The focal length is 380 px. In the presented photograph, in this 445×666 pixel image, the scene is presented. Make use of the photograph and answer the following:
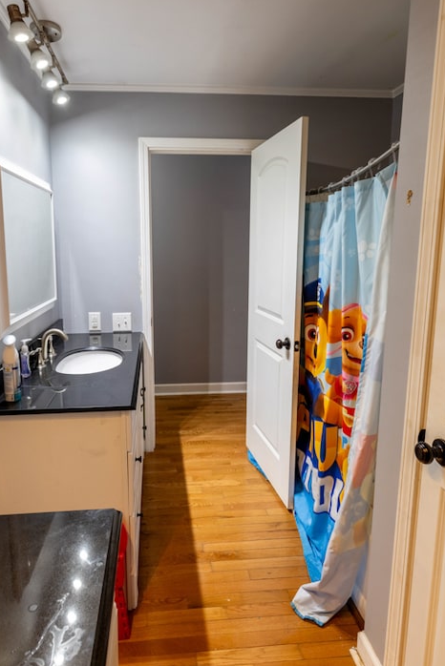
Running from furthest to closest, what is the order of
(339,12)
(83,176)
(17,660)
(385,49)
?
(83,176), (385,49), (339,12), (17,660)

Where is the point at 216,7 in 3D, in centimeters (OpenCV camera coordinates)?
(-3, -137, 148)

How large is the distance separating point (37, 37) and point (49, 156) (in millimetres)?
738

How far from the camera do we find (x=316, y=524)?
196 centimetres

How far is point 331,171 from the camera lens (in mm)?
2511

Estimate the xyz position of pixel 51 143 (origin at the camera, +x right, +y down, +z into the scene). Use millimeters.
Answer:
(-1066, -1180, 2187)

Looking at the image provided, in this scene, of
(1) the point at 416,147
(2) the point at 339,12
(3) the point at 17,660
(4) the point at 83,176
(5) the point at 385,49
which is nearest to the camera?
(3) the point at 17,660

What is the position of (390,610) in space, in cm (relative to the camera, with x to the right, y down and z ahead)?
(49, 82, 128)

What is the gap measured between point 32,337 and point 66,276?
1.90 ft

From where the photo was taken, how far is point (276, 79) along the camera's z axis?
2.21 meters

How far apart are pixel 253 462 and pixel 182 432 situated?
25.3 inches

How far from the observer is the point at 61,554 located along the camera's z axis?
0.76 metres

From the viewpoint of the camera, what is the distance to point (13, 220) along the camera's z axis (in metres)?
1.55

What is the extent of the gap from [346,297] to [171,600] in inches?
57.3

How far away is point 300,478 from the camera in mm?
2276

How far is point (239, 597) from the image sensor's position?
1.72 m

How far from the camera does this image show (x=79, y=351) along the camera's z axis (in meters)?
2.14

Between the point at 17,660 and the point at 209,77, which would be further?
the point at 209,77

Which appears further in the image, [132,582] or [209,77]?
[209,77]

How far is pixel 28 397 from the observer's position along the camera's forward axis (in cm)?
149

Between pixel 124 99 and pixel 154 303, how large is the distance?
179 cm

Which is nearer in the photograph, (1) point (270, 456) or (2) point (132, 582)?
(2) point (132, 582)

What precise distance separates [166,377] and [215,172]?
1.98m
